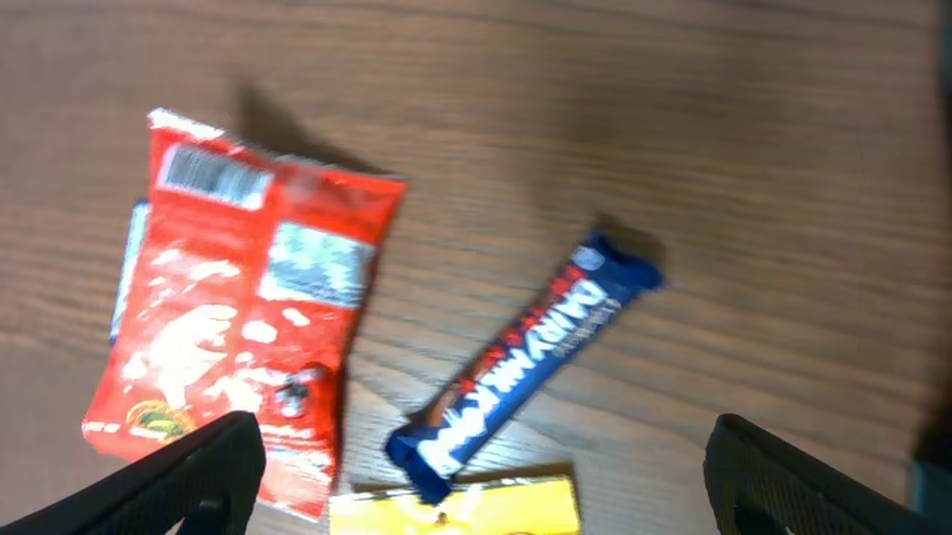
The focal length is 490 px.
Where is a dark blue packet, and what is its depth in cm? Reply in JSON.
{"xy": [603, 277], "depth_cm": 20.4}
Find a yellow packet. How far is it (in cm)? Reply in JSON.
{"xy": [513, 506], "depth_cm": 22.3}
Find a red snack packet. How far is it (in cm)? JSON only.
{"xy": [269, 223], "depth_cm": 21.0}
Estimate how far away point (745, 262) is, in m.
0.210
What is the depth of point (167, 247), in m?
0.207
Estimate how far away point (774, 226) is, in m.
0.208
